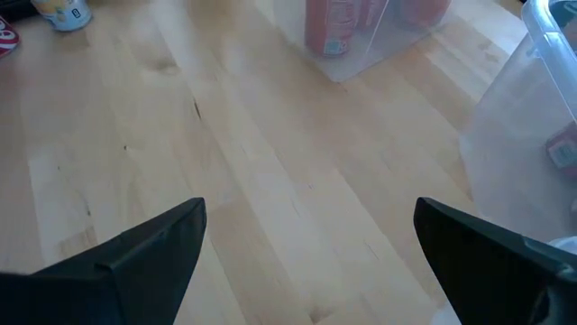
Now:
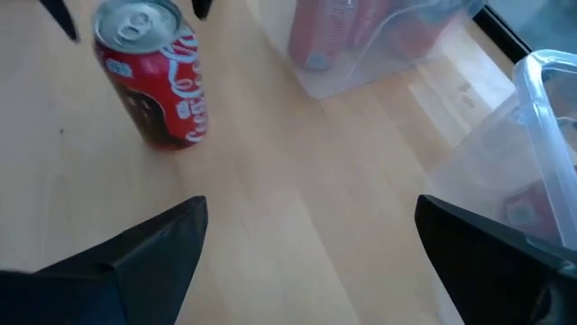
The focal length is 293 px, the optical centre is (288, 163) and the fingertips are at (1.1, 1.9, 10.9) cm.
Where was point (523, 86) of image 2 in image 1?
[533, 21]
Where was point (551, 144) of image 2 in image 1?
[568, 69]
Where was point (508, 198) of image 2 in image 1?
[549, 141]
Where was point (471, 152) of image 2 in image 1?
[498, 102]
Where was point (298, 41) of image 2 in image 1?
[313, 33]
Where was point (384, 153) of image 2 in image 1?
[414, 122]
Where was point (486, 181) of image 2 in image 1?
[520, 129]
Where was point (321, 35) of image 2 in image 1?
[334, 22]
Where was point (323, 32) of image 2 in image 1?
[335, 18]
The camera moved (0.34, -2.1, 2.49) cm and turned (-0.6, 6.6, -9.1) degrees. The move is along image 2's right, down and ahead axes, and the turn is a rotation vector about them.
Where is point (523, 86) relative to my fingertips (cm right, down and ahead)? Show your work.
Same point in image 1: (533, 21)
Lens distortion: small
Corrected for the turn = (533, 21) rotated by (0.6, -6.6, 9.1) degrees = (499, 64)
Shift in x = 499 - 523 = -24 px
Pixels from centre = 499 - 288 = 211 px
Depth = (focal length * move right - pixels from centre * move ahead) / shift = (293 * 0.34 - 211 * 2.49) / (-24) = (99.62 - 525.39) / (-24) = -425.77 / (-24) = 17.7 cm
Right of the camera ≈ 14.4 cm
Down from the camera ≈ -4.7 cm
From the fingertips = (right, down, depth) - fingertips = (14.4, -4.7, 17.7) - (1.1, 1.9, 10.9) = (13.3, -6.6, 6.8) cm
Would the fingertips close on that exact spot? no
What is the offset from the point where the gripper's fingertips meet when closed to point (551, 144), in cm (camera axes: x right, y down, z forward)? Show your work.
Same point in image 1: (568, 69)
Lens distortion: small
Corrected for the turn = (568, 69) rotated by (0.6, -6.6, 9.1) degrees = (520, 114)
Shift in x = 520 - 551 = -31 px
Pixels from centre = 520 - 288 = 232 px
Depth = (focal length * move right - pixels from centre * move ahead) / shift = (293 * 0.34 - 232 * 2.49) / (-31) = (99.62 - 577.68) / (-31) = -478.06 / (-31) = 15.4 cm
Right of the camera ≈ 14.0 cm
Down from the camera ≈ -1.0 cm
From the fingertips = (right, down, depth) - fingertips = (14.0, -1.0, 15.4) - (1.1, 1.9, 10.9) = (12.9, -2.9, 4.5) cm
Would the fingertips close on that exact spot? no
